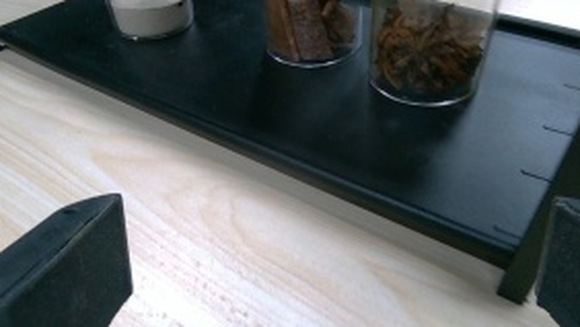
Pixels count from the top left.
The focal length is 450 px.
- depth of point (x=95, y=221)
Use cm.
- 7.1 centimetres.
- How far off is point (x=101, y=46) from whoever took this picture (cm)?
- 31.8 centimetres.
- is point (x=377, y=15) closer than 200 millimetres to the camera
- No.
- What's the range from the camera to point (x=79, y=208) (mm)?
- 76 millimetres.
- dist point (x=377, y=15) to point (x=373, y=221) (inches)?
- 4.3 inches.
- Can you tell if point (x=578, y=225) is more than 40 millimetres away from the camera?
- Yes.
